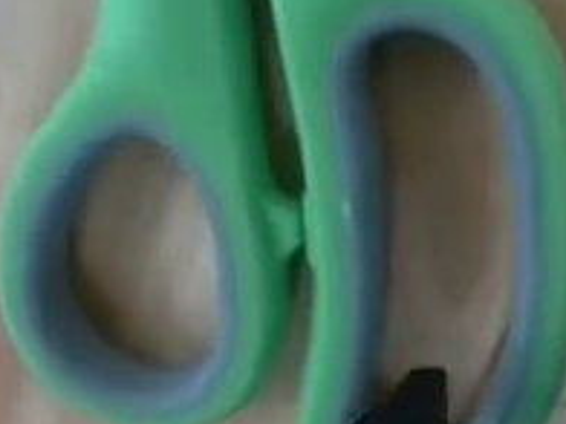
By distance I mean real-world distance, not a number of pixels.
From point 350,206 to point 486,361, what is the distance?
26mm

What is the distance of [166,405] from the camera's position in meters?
0.118

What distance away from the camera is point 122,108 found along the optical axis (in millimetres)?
104

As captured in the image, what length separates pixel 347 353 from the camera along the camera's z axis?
4.09 inches

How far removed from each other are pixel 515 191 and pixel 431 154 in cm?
1.2

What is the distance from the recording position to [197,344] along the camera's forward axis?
0.399 feet

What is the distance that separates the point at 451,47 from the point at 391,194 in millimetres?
18

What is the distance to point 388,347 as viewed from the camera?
110mm

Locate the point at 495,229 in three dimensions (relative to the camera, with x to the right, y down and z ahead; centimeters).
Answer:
(2.3, 0.2, 10.0)

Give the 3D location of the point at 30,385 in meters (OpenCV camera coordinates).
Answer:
(-0.034, 0.024, 0.134)

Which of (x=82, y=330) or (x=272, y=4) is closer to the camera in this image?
(x=272, y=4)

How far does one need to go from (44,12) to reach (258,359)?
0.046m

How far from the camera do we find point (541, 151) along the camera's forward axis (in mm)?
87

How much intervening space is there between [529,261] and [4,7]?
65 mm

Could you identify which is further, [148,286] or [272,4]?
[148,286]

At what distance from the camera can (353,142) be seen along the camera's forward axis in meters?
0.095

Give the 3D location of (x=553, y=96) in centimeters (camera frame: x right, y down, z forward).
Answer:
(2.6, -1.1, 8.6)

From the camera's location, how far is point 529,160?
88 mm

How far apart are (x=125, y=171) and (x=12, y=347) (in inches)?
1.31

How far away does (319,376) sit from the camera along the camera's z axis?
107 millimetres
